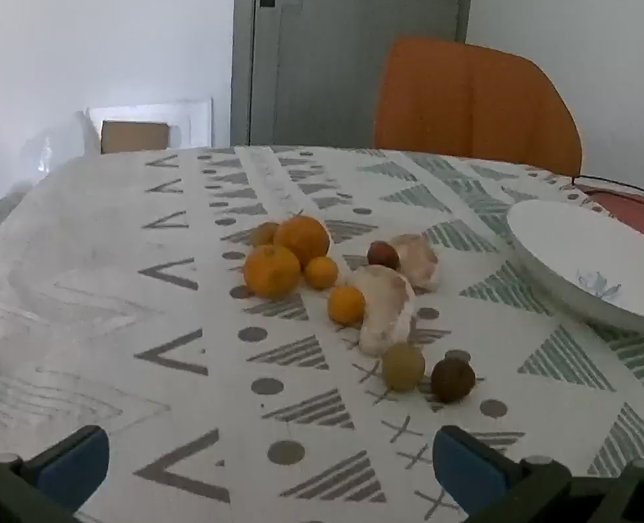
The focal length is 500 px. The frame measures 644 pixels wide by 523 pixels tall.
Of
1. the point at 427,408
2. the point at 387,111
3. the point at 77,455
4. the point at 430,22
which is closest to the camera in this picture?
the point at 77,455

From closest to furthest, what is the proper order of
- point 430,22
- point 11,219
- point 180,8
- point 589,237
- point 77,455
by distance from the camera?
point 77,455, point 11,219, point 589,237, point 180,8, point 430,22

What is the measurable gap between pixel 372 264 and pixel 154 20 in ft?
5.04

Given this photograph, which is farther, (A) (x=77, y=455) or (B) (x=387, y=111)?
(B) (x=387, y=111)

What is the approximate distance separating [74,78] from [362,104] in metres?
1.07

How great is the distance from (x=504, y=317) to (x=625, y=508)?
0.977 ft

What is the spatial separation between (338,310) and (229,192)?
222 mm

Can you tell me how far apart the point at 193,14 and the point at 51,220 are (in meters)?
1.40

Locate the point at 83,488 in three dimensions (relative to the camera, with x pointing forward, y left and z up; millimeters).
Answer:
(101, 58, -55)

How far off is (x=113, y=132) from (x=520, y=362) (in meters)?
1.67

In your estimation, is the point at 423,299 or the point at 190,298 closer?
the point at 190,298

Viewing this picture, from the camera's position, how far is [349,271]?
38.3 cm

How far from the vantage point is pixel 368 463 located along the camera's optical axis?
227mm

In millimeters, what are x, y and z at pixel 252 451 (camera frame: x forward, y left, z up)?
(226, 33, -92)

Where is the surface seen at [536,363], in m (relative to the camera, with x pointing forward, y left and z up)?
(0.308, -0.147, -0.065)

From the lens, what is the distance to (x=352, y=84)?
1772 mm

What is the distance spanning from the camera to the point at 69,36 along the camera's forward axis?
144.5cm

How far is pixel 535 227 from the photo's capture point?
44.8 cm

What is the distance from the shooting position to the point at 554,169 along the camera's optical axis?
927mm

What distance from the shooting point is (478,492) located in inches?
4.02

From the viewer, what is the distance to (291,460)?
225mm

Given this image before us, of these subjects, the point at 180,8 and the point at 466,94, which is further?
the point at 180,8

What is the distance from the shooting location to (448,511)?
8.06 inches
